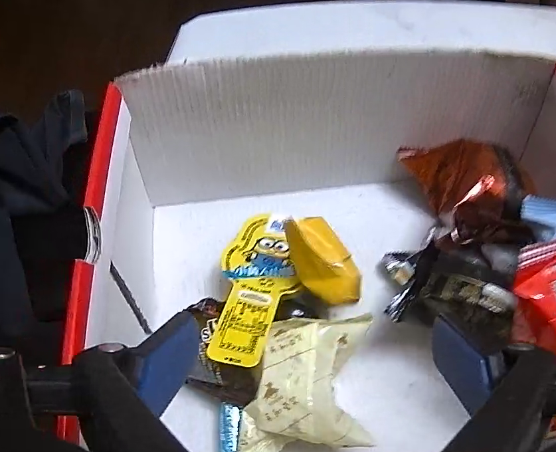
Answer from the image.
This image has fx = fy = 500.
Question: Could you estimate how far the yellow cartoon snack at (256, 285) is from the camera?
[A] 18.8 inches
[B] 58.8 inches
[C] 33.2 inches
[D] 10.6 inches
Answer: D

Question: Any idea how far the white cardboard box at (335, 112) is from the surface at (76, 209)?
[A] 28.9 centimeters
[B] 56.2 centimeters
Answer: B

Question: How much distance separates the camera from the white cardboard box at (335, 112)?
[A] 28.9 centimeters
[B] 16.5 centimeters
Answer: A

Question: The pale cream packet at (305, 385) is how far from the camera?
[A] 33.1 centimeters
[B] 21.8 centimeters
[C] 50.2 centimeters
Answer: B

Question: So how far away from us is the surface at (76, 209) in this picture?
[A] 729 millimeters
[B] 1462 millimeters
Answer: A

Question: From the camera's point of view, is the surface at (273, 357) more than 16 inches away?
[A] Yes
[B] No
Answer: B

